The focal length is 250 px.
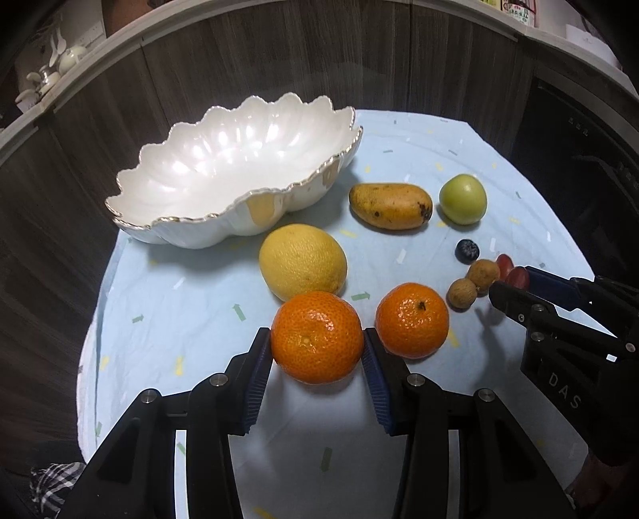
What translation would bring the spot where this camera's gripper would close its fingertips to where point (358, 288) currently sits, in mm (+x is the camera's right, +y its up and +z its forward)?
(31, 22, 47)

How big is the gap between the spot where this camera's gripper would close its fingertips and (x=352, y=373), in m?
0.037

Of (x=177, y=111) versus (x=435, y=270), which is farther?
(x=177, y=111)

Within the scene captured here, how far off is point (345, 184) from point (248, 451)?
0.831 feet

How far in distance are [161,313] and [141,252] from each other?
0.089 m

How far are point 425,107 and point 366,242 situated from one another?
0.543 meters

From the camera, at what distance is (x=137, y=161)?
0.483 meters

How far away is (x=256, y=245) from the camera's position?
20.8 cm

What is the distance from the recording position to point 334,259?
146 millimetres

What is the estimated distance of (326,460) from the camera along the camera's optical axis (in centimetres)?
11.0

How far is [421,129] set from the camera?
32.3 cm

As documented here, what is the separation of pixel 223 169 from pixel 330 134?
145mm

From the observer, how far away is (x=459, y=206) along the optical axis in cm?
18.4

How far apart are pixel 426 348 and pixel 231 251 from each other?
0.171m

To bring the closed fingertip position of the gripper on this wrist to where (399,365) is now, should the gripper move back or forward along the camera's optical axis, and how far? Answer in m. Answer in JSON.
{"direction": "back", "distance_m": 0.048}

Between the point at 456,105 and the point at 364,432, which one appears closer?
the point at 364,432

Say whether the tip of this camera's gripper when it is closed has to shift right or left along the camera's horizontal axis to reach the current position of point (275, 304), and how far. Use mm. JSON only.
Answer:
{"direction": "left", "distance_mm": 29}

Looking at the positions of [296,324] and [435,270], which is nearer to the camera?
[296,324]

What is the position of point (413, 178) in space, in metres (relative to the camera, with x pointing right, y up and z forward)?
(0.109, 0.105, 0.248)

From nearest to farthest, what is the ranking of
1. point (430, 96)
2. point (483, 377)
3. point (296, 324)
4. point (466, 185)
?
point (296, 324) → point (483, 377) → point (466, 185) → point (430, 96)

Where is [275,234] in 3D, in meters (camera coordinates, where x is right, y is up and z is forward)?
(-0.027, 0.024, 0.155)

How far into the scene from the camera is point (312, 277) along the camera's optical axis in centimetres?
13.9

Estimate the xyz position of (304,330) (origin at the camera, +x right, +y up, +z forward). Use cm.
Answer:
(-0.5, -2.4, 10.0)

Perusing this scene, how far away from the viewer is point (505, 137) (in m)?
0.521

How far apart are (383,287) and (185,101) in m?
0.575

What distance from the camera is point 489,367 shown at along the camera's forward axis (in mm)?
129

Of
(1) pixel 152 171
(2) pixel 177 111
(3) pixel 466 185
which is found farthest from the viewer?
(2) pixel 177 111
